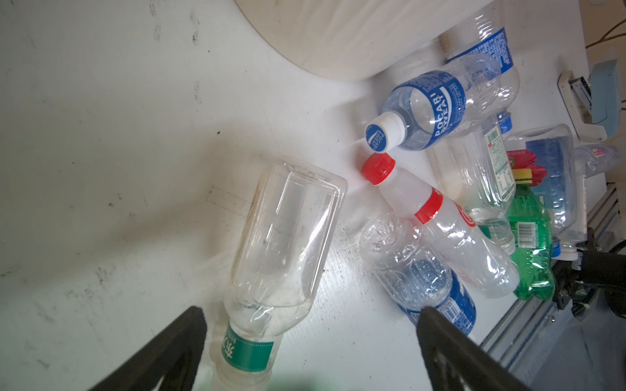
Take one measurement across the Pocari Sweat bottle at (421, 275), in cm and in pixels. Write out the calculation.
Actual span ≈ 5.4 cm
Edges: (391, 297), (442, 262)
Apparent span = √((442 − 391)² + (297 − 262)²) = 62 px
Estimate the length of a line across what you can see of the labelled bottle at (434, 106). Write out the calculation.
Actual span ≈ 5.6 cm
Edges: (419, 76), (448, 134)
Apparent span = √((448 − 419)² + (134 − 76)²) = 65 px
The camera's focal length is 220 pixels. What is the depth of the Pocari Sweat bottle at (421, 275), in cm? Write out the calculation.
Distance = focal length × actual span / apparent span = 220 × 5.4 / 62 = 19.2 cm
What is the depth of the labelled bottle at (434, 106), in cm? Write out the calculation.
Distance = focal length × actual span / apparent span = 220 × 5.6 / 65 = 19.0 cm
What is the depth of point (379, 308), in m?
0.24
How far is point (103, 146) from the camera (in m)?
0.14
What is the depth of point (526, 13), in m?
0.37
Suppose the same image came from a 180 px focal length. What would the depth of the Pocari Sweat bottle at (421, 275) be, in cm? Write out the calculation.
Distance = focal length × actual span / apparent span = 180 × 5.4 / 62 = 15.7 cm
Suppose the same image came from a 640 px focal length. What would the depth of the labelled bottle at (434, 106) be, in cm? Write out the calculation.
Distance = focal length × actual span / apparent span = 640 × 5.6 / 65 = 55.1 cm
